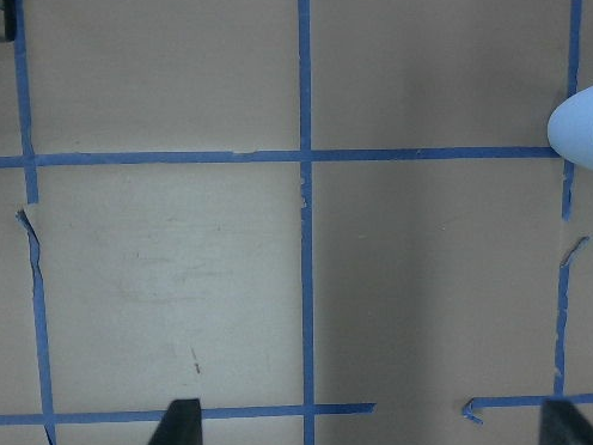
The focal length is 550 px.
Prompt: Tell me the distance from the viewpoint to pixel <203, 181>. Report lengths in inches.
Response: About 19.6 in.

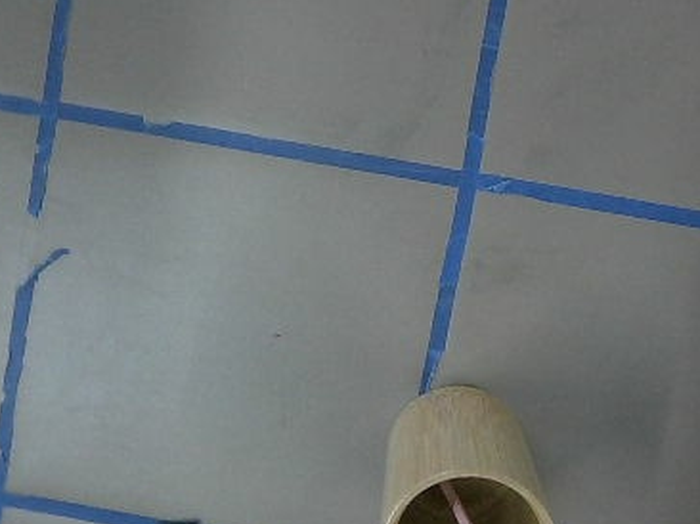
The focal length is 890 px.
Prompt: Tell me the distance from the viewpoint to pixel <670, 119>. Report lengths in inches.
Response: About 19.1 in.

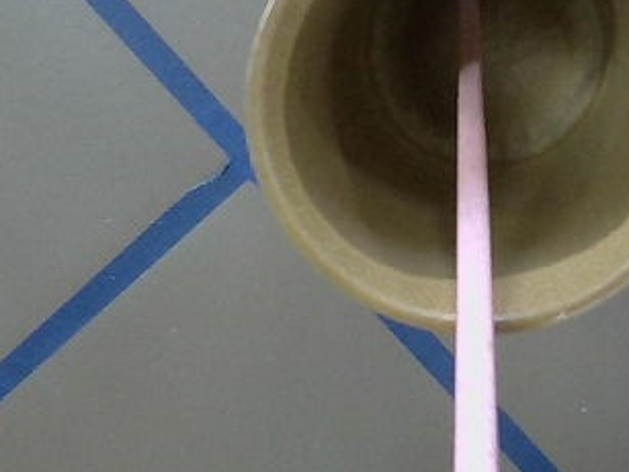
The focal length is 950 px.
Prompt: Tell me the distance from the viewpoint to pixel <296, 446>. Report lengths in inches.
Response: About 12.9 in.

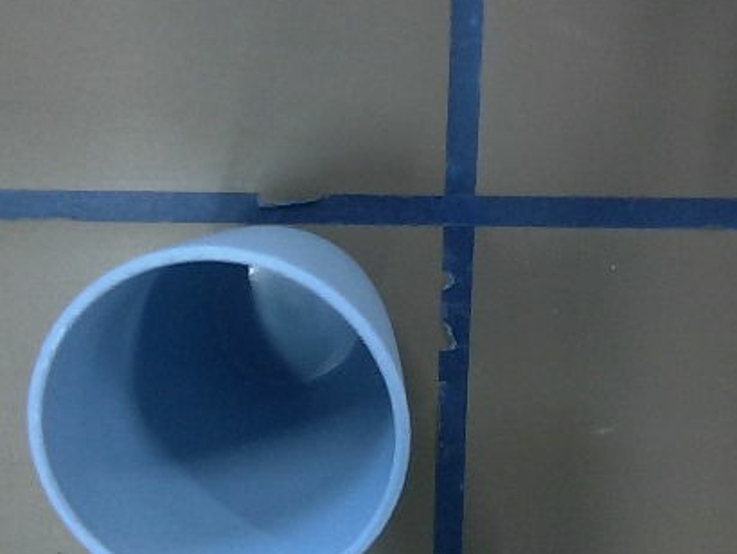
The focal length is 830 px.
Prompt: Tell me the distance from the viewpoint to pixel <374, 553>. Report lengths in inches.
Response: About 11.5 in.

